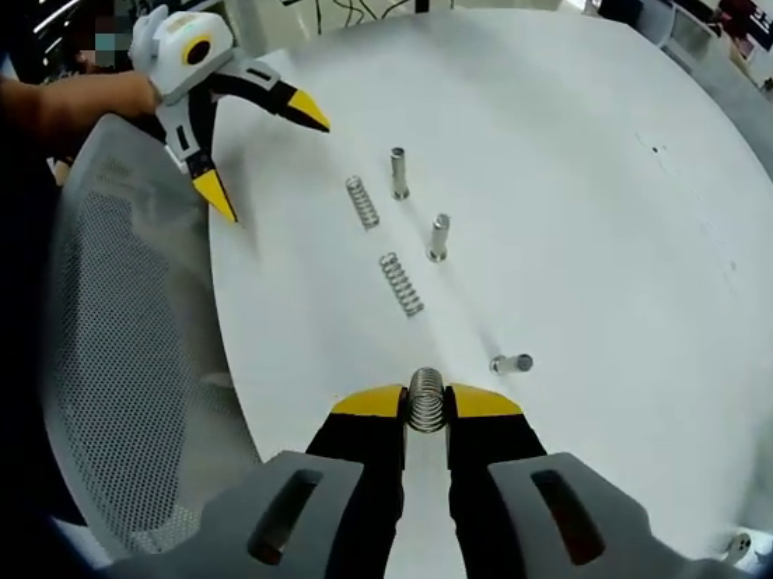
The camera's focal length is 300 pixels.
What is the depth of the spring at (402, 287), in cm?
24.5
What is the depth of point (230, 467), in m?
0.178
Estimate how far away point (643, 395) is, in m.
0.191
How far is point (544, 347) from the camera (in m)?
0.215
